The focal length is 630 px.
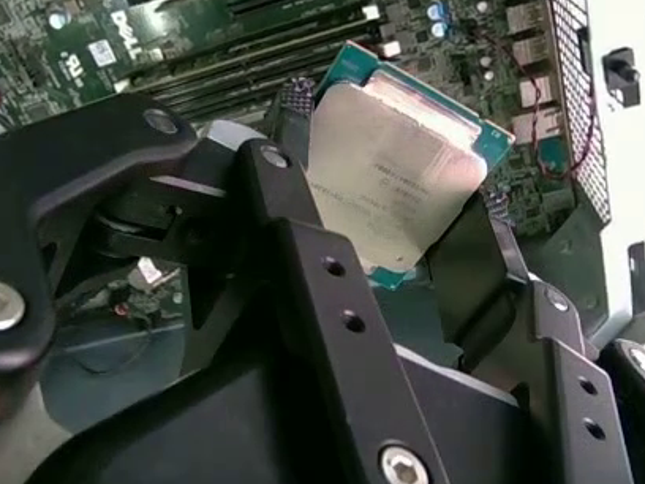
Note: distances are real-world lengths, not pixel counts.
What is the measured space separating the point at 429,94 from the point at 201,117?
0.244 metres

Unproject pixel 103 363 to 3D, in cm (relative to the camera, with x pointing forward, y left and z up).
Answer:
(43.6, 15.0, -8.2)

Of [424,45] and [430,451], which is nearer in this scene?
[430,451]

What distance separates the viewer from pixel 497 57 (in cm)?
33.1

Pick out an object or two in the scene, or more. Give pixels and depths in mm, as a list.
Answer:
- tilted cpu (396, 176): 144 mm

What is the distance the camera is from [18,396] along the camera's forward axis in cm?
6.4

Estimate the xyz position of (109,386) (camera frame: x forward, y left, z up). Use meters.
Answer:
(0.413, 0.137, -0.093)

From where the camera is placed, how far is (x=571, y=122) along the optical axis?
310 millimetres

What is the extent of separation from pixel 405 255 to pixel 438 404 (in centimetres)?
7.5

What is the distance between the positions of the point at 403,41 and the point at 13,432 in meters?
0.301

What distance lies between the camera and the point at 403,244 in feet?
0.508

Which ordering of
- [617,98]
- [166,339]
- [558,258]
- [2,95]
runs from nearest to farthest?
[617,98] < [558,258] < [2,95] < [166,339]

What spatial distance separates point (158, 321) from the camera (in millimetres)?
451

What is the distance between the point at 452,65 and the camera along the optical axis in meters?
0.335

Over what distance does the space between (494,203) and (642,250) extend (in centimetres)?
12.2

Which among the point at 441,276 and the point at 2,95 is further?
the point at 2,95

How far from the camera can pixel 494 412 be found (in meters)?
0.088

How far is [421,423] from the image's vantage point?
70 millimetres
